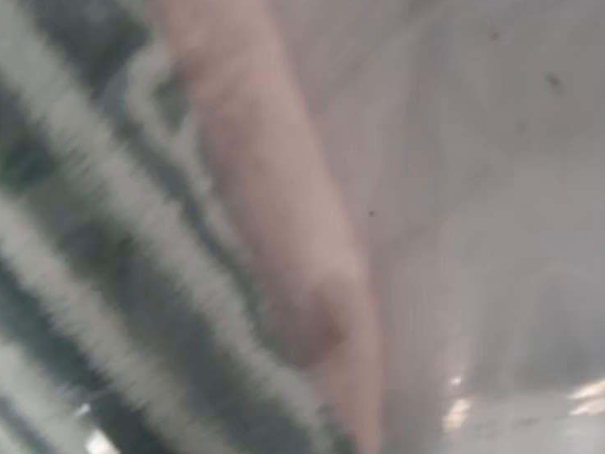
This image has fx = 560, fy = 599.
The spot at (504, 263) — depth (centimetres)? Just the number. 11.4
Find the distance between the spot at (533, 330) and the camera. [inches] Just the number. 4.5
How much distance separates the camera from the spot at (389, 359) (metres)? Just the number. 0.129
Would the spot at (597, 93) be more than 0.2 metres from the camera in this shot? no
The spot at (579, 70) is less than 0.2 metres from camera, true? yes
